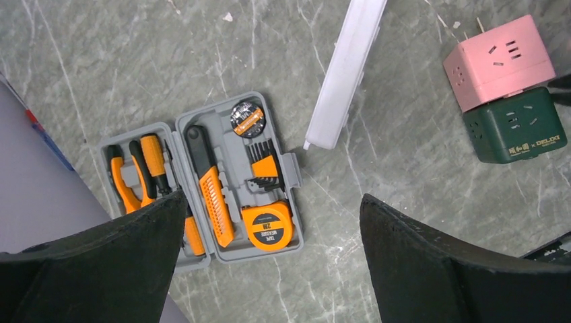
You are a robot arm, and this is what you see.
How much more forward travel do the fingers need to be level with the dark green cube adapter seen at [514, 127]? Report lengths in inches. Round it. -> 4 inches forward.
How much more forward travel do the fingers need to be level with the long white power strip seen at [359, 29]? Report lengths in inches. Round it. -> 7 inches forward.
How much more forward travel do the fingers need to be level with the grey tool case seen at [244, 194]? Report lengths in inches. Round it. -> 5 inches forward.
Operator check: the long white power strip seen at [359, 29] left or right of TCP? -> It's right for the long white power strip seen at [359, 29].
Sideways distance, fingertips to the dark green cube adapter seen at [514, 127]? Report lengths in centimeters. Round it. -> Roughly 21 centimeters to the right.
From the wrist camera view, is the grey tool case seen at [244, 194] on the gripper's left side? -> Yes
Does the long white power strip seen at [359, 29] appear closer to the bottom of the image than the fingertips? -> No.
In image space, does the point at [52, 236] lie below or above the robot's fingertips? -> In the image, the point at [52, 236] is below the robot's fingertips.
